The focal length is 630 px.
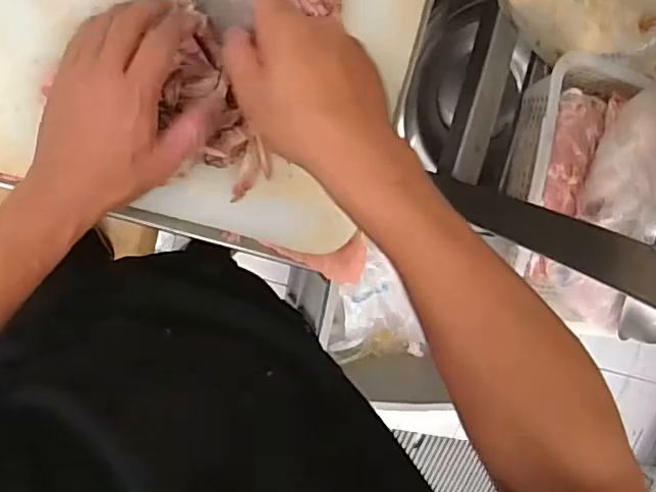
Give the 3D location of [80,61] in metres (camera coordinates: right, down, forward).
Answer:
(-0.158, -0.123, 0.374)

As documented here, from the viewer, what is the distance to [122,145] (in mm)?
365

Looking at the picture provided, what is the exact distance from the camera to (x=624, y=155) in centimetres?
59.8

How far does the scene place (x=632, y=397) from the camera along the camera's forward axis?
6.425 feet

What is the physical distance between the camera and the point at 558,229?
1.713 ft

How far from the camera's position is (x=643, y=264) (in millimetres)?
415

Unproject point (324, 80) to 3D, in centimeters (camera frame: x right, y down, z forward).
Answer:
(0.0, -8.9, 33.1)

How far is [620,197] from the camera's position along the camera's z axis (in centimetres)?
61.0

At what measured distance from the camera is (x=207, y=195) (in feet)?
1.564

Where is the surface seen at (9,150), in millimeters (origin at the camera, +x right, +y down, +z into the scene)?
(-234, -73, 418)

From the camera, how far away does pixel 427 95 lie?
38.75 inches

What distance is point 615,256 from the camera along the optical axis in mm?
448
